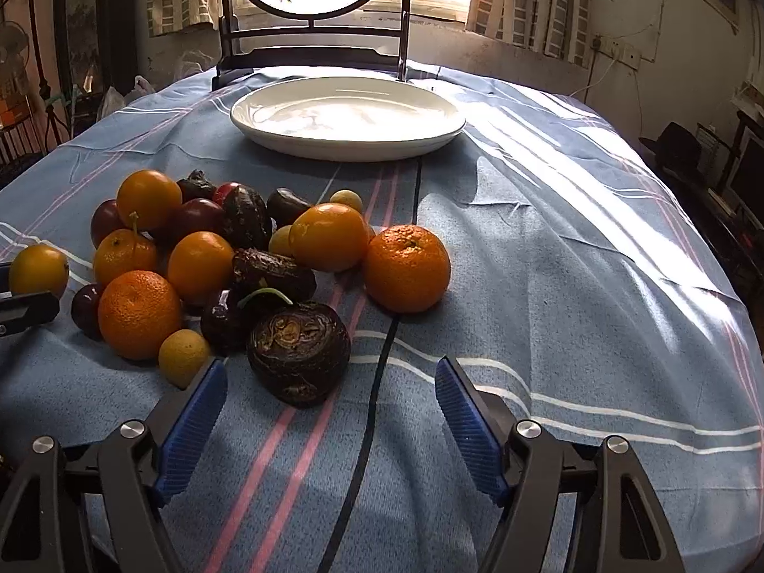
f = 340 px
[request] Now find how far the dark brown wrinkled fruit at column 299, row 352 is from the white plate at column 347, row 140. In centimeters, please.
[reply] 18.3
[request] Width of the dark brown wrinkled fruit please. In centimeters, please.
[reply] 4.1
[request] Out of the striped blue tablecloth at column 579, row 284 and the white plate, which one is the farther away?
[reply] white plate
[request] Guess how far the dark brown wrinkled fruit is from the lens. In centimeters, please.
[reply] 13.0
